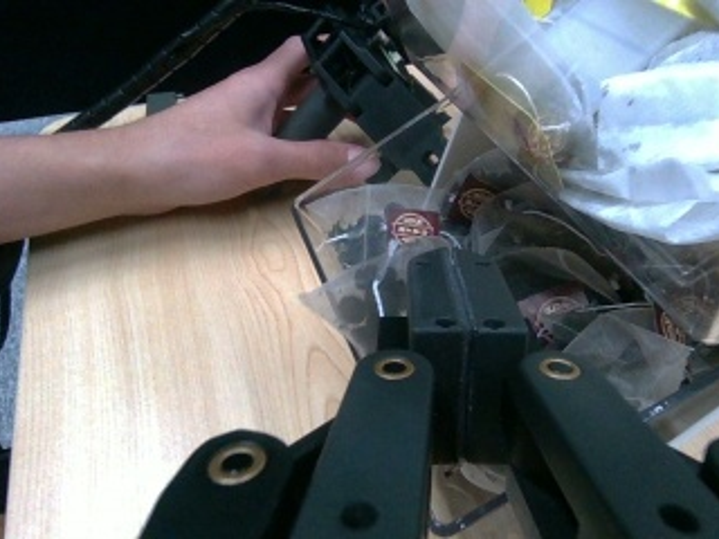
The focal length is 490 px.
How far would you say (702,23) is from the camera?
0.346 feet

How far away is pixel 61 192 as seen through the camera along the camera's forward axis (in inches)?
9.74

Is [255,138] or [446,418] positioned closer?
[446,418]

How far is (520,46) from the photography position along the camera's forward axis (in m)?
0.090

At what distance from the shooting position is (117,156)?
248 millimetres

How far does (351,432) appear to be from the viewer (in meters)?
0.061

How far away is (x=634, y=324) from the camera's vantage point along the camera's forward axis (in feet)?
0.379

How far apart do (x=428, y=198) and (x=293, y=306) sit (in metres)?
0.101

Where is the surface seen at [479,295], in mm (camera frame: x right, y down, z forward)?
(23, 5, 91)

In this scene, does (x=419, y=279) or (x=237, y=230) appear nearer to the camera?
(x=419, y=279)

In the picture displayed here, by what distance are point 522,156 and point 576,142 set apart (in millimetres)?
18

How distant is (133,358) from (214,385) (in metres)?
0.043

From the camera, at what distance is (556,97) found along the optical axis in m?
0.092

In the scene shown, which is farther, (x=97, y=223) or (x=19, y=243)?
(x=97, y=223)

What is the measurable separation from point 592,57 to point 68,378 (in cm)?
24.2

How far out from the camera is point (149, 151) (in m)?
0.250

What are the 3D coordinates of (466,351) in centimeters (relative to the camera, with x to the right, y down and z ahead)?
(1.8, 1.4, 8.0)

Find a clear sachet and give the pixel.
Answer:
(356, 299)
